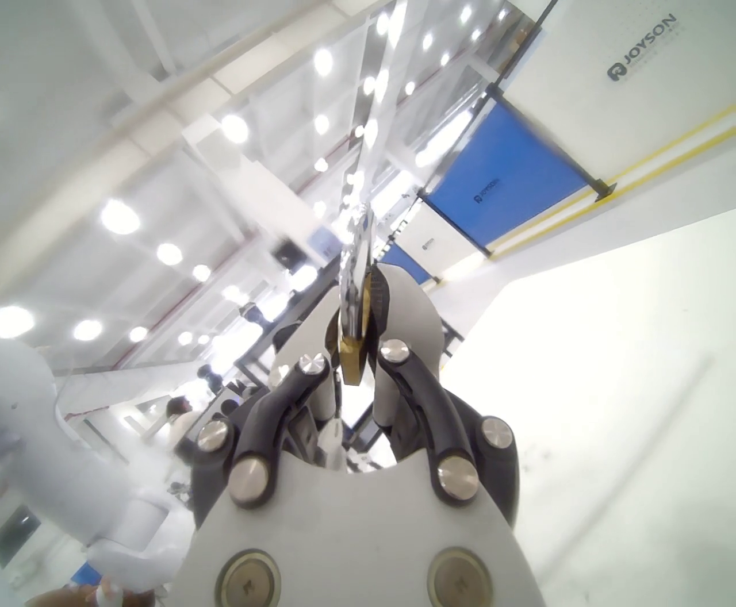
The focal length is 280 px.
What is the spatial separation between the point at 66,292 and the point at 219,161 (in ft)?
7.288

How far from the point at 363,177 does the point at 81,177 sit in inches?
160.30

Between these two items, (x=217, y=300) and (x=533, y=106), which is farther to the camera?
(x=217, y=300)

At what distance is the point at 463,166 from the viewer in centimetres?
264.1

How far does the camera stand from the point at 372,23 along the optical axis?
11.097 feet

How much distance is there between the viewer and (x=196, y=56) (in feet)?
7.842

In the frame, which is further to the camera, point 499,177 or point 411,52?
point 411,52

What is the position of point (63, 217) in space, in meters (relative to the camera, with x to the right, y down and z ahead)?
(-2.415, -0.602, 2.078)

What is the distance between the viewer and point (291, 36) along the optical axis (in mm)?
2664

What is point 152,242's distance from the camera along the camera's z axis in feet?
10.834

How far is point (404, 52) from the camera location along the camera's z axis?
12.376ft

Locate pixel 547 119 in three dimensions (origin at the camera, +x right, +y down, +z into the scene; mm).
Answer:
(1296, -1207, 1844)

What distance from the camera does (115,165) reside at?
86.77 inches

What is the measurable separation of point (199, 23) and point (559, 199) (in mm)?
3423

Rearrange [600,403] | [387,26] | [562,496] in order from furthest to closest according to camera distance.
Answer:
1. [387,26]
2. [600,403]
3. [562,496]

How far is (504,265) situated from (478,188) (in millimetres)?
819

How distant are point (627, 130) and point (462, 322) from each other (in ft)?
6.080

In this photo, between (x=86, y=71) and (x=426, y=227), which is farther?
(x=426, y=227)

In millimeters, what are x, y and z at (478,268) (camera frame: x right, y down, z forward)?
(1469, -303, 3495)

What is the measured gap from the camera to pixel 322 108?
12.401 ft

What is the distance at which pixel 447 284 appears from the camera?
4.267 meters

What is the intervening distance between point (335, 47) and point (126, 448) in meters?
6.129

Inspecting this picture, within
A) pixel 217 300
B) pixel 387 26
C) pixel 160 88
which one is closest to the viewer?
pixel 160 88
